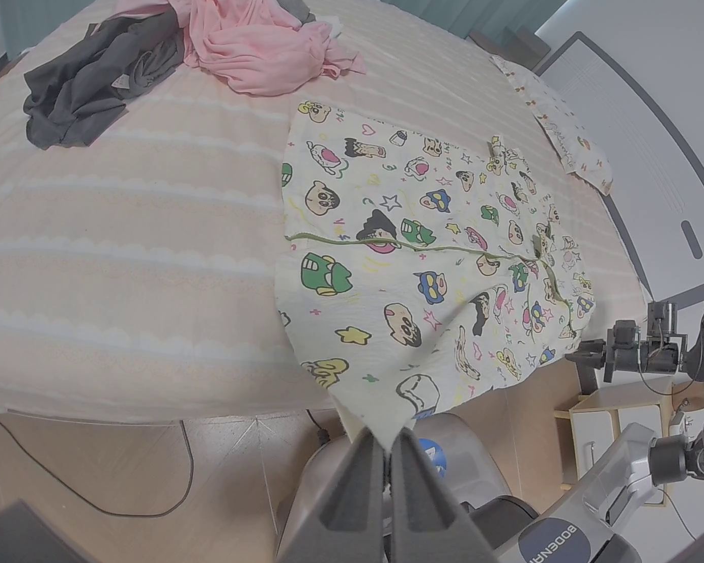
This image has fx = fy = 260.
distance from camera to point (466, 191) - 39 cm
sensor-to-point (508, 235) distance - 39 cm
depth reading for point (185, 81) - 30 cm
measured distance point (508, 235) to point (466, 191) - 10 cm
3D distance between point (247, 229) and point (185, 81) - 29 cm
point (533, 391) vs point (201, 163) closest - point (201, 163)
